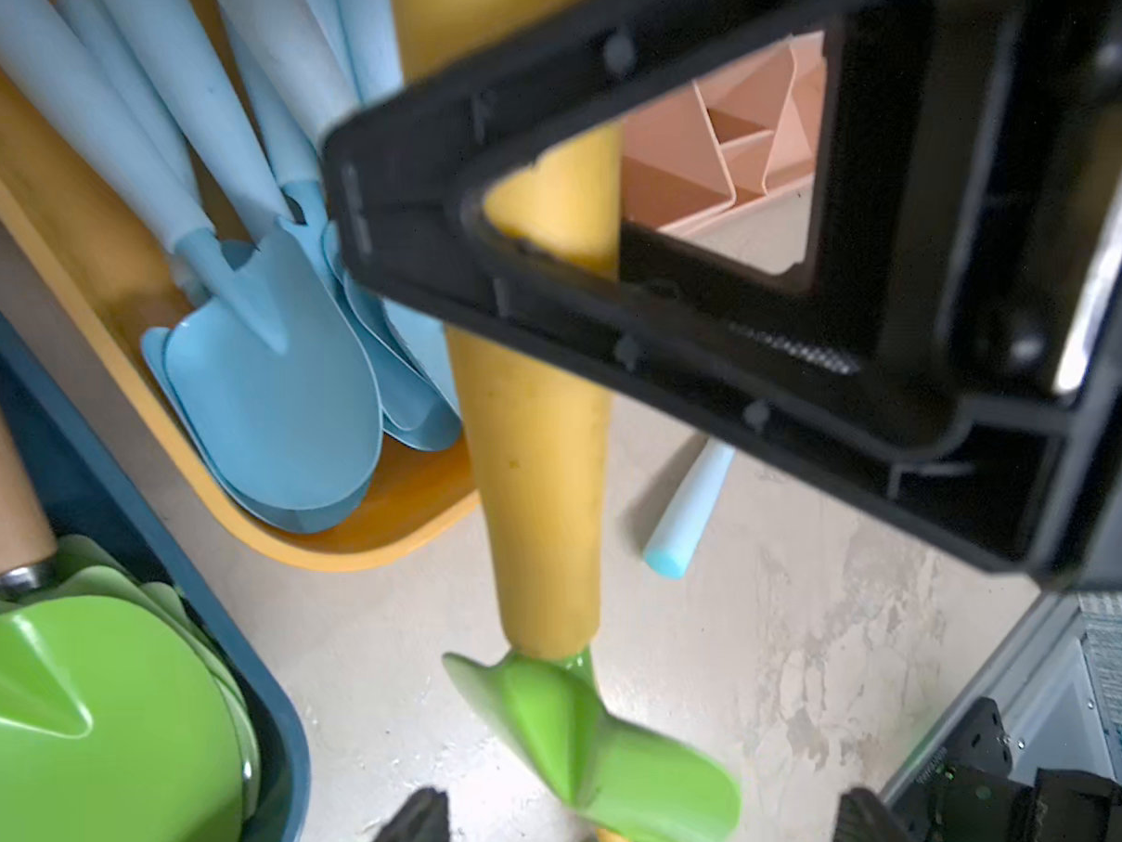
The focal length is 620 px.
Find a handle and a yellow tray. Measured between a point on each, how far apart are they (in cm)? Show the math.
Handle: pixel (182, 75), depth ≈ 21.5 cm
Yellow tray: pixel (83, 238), depth ≈ 22.6 cm
Gap across the image ≈ 6.6 cm
Depth gap = 22.6 - 21.5 = 1.1 cm
Total distance = sqrt(gap across the image^2 + depth gap^2) = sqrt(6.6^2 + 1.1^2) = 6.7 cm
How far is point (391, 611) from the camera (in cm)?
28.2
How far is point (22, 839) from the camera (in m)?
0.18
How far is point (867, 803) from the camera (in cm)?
8.7
